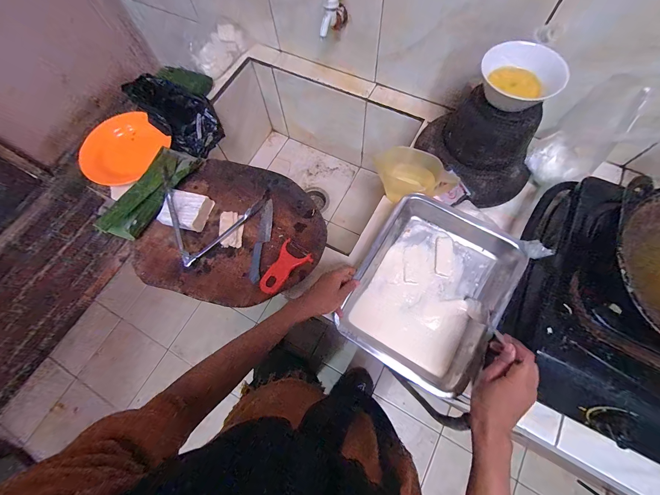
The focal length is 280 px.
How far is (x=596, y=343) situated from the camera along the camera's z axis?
1.290 ft

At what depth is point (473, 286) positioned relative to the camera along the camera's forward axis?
0.520m

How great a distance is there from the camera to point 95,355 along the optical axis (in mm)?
1283

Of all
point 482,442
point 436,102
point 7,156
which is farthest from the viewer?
point 7,156

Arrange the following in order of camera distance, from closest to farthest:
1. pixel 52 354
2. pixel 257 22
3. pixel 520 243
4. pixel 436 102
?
pixel 520 243 < pixel 436 102 < pixel 257 22 < pixel 52 354

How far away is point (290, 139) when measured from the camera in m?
1.037

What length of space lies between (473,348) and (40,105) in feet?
4.568

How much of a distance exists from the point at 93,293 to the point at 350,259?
1385mm

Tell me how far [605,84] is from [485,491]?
0.680m

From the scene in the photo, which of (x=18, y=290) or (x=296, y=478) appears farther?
(x=18, y=290)

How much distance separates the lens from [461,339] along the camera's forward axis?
1.631 ft

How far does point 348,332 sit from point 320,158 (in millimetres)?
707

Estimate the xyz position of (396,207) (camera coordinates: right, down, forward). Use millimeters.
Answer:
(129, -78, 542)

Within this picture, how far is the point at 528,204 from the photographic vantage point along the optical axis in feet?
1.975

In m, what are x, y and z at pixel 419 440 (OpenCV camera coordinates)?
(0.344, 0.743, 1.085)

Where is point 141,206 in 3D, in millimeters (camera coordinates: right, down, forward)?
(-384, -83, 573)

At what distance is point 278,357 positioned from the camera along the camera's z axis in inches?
46.29

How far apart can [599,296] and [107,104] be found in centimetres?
163.0

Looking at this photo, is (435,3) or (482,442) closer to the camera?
(482,442)

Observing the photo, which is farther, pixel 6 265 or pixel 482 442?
pixel 6 265

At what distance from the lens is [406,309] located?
1.723ft

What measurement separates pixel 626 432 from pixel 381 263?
40.4 centimetres

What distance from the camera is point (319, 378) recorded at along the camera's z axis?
1197mm
